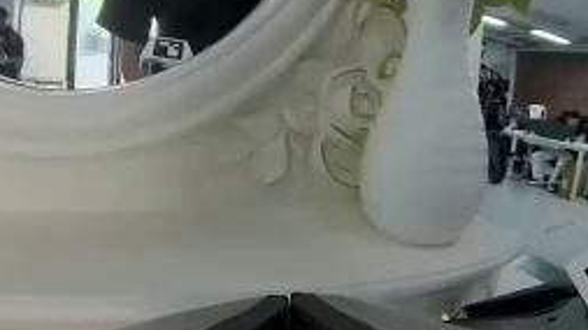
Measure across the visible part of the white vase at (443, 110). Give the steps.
True span: about 7.4 cm
Edges: (379, 110), (479, 110)
Span in pixels = 479 - 379 = 100 px
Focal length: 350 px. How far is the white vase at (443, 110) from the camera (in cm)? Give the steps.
Distance from the camera = focal length * true span / span in pixels = 350 * 7.4 / 100 = 25.9 cm
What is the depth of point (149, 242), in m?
0.22
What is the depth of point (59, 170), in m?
0.24
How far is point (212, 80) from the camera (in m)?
0.26
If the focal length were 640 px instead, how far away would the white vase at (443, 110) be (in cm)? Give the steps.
Distance from the camera = focal length * true span / span in pixels = 640 * 7.4 / 100 = 47.4 cm
